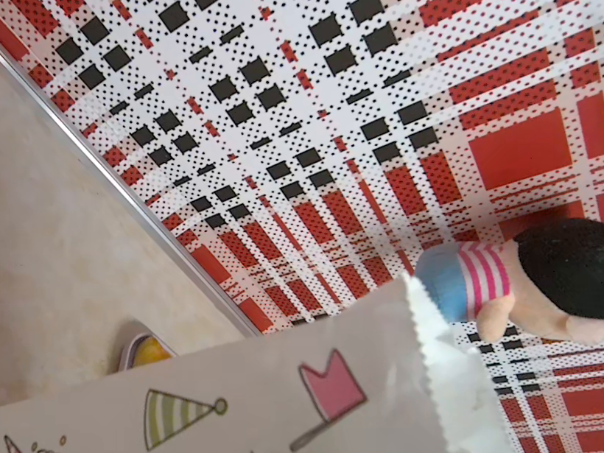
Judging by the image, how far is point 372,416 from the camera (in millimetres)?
117

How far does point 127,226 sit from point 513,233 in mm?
413

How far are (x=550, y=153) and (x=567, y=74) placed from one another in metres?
0.080

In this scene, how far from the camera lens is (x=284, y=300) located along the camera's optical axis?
71.2 cm

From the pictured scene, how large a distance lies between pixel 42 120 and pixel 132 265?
0.512 feet

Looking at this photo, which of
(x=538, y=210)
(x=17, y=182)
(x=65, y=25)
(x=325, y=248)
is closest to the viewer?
(x=17, y=182)

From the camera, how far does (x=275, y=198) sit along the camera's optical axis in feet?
1.906

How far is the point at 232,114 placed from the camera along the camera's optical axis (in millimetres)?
502

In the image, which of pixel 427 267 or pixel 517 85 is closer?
pixel 517 85

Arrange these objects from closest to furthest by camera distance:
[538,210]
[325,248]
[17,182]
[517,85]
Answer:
[17,182]
[517,85]
[538,210]
[325,248]

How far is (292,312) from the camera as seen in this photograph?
0.730 m

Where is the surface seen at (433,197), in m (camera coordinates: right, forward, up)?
(0.127, 0.584, 0.027)

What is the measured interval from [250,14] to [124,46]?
0.118 m

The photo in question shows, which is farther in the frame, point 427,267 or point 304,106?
point 427,267

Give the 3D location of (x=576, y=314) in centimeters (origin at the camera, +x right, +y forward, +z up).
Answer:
(22.1, 50.4, -7.2)

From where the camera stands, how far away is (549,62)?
0.482 meters

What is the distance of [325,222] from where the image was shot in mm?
607

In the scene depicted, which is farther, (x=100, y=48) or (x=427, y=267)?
(x=427, y=267)

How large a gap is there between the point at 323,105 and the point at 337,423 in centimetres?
41.1

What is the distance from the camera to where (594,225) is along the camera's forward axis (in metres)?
0.535

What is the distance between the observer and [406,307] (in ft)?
0.418

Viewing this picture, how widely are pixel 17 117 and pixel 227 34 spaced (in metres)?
0.197

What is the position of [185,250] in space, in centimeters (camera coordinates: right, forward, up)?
(-14.7, 61.4, -2.8)
